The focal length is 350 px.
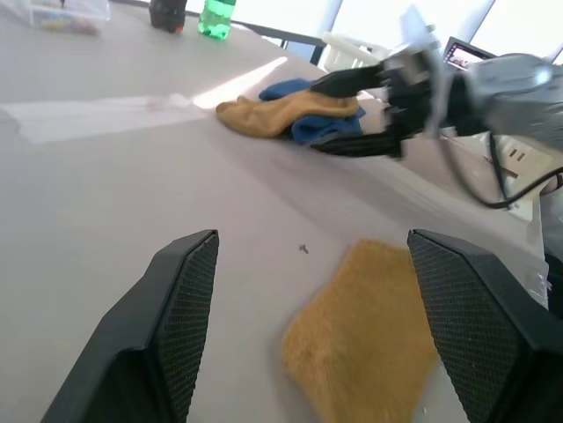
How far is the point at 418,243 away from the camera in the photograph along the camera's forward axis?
0.331 ft

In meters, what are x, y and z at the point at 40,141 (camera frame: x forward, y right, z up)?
(0.251, -0.175, 0.053)

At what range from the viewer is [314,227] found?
0.279 metres

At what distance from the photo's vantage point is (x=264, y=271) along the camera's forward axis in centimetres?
22.1

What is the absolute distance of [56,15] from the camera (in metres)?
0.432

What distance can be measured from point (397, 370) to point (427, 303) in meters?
0.108

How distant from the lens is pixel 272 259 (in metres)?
0.233

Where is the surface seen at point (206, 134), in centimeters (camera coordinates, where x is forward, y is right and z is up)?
(34.9, -7.5, 8.0)

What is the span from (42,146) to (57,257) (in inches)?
4.49

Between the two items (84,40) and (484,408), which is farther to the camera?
(84,40)

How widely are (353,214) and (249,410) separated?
0.203m

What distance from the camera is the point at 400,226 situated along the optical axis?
12.90 inches

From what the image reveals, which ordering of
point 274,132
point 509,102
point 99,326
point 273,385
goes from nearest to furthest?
point 99,326 → point 273,385 → point 509,102 → point 274,132

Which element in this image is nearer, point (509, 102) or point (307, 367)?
point (307, 367)

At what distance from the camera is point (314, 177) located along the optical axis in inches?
13.82

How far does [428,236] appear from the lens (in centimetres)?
9.4

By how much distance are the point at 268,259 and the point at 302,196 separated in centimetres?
9.6

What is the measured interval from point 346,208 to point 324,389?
188mm

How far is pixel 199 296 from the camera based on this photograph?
0.083 metres

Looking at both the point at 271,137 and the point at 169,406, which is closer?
the point at 169,406

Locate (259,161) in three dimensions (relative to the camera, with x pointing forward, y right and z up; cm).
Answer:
(33.9, -2.1, 5.1)

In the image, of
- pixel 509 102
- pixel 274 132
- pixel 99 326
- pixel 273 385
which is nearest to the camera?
pixel 99 326
